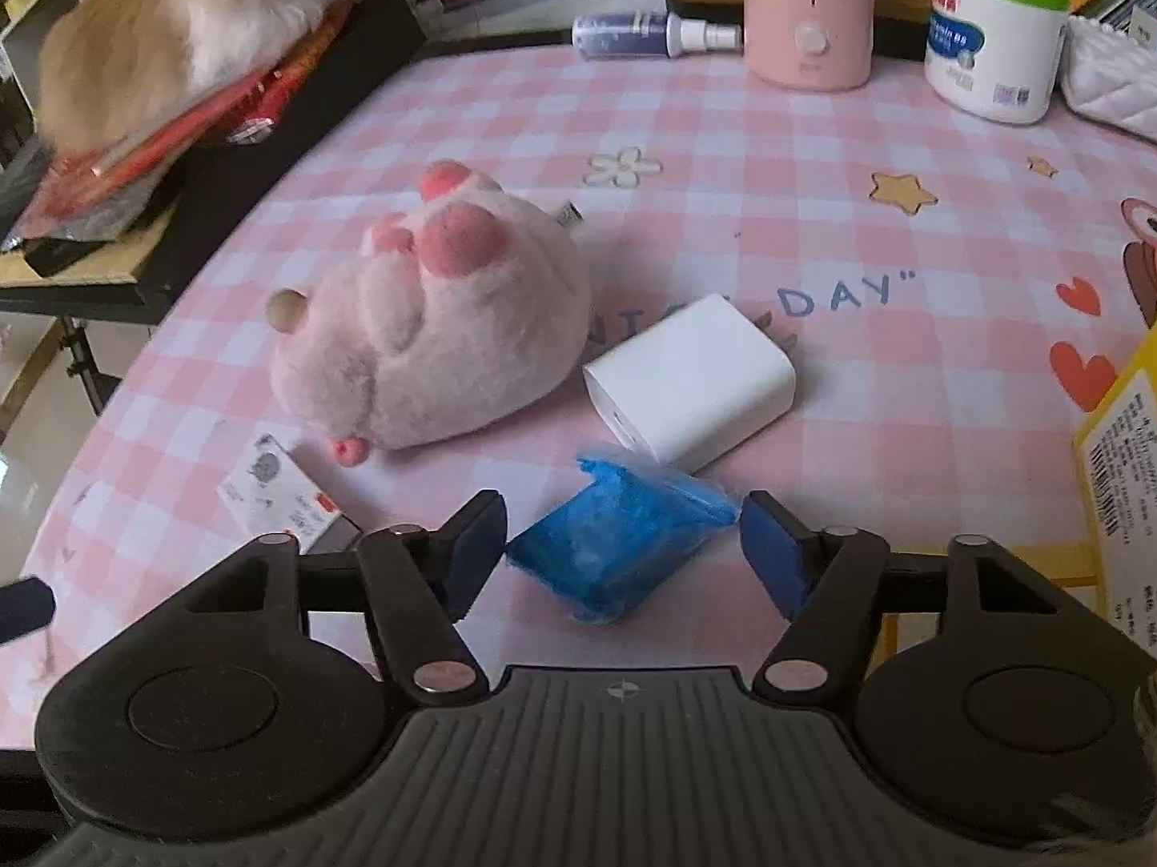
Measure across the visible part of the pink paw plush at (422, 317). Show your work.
True size ~ 6.8 cm
Edges: (363, 243), (503, 416)
Size in pixels = sqrt((503 - 363)**2 + (416 - 243)**2) = 223 px
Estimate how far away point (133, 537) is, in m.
0.18
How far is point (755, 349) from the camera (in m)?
0.18
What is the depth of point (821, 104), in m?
0.32
